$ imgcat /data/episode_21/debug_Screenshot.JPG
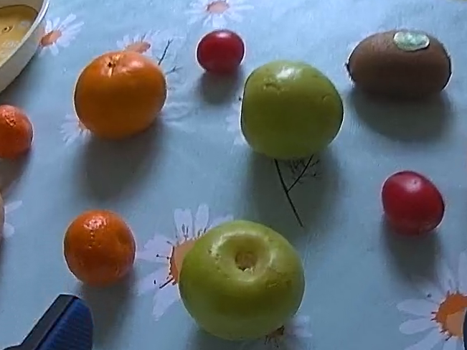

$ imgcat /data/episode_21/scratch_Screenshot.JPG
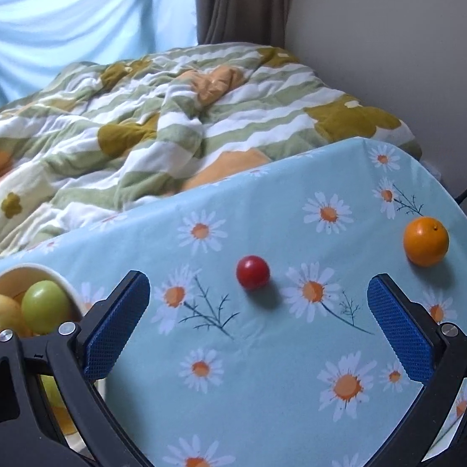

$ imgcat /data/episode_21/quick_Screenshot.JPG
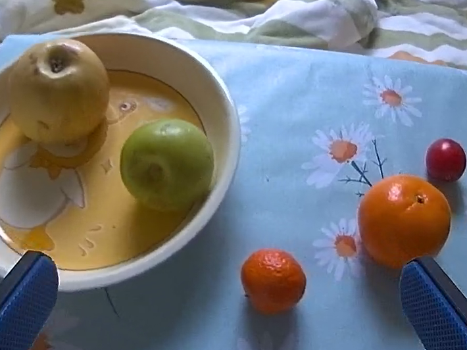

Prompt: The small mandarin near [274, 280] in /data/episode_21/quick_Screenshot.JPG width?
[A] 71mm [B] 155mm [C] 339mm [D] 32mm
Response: D

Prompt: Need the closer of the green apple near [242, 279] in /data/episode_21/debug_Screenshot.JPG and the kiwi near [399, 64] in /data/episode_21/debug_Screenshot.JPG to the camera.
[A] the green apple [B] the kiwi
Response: A

